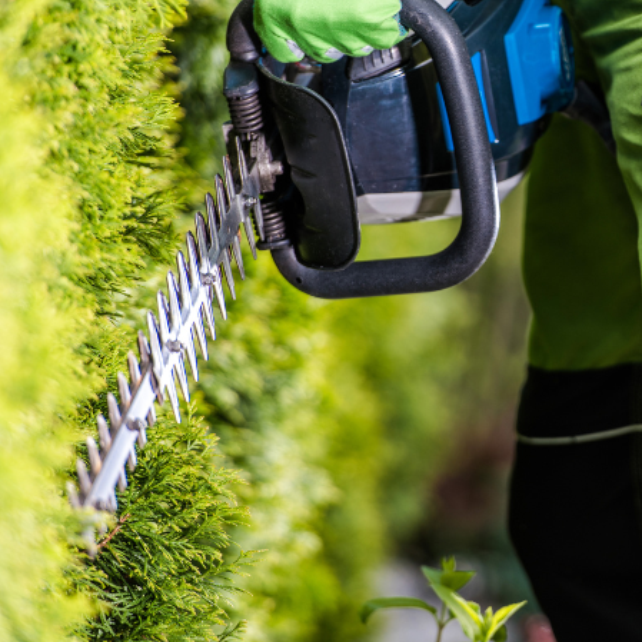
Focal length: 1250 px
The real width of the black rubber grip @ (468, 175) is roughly 200 mm.
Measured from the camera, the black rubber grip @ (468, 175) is 933 mm away.
